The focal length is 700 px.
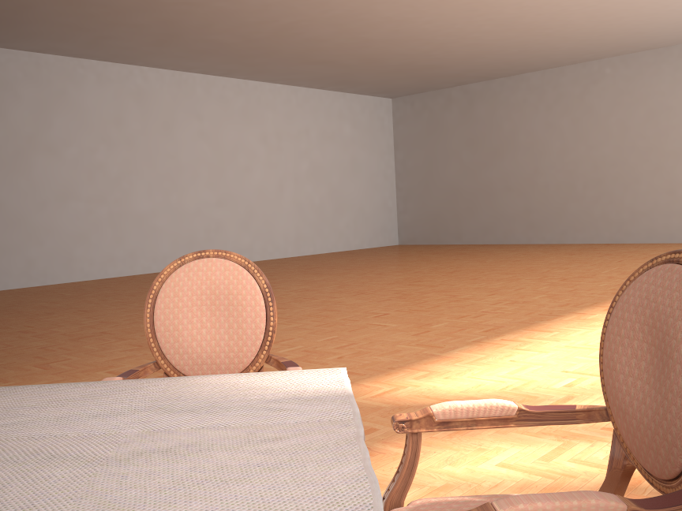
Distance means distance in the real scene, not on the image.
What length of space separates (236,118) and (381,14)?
5259 mm

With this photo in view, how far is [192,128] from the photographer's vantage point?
46.6 ft

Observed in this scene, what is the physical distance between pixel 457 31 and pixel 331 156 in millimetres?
5892

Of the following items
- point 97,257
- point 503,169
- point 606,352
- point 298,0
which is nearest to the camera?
point 606,352

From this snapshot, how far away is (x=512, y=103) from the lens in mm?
16730

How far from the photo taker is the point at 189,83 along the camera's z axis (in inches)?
556

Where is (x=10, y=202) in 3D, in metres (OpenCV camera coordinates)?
(-5.51, -0.89, 11.49)

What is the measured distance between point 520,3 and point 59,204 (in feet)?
27.3

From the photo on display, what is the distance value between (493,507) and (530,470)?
187 centimetres

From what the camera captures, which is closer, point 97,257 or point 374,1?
point 374,1

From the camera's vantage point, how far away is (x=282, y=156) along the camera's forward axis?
16079 mm

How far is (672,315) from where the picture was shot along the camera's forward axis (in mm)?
1134

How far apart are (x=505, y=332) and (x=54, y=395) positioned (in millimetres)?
4568

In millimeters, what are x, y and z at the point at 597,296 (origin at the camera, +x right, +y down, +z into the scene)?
(2667, 421, 7373)

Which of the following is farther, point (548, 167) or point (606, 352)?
point (548, 167)

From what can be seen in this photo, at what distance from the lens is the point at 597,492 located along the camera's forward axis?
3.21ft

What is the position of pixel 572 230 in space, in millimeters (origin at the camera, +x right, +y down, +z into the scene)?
(5237, -565, 16015)

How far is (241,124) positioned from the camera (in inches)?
597

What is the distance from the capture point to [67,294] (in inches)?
401

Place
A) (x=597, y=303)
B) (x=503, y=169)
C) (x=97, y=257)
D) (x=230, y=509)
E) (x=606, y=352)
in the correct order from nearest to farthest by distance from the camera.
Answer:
(x=230, y=509), (x=606, y=352), (x=597, y=303), (x=97, y=257), (x=503, y=169)

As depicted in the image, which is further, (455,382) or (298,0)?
(298,0)

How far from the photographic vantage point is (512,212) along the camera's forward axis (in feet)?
55.6

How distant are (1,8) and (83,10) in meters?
1.05
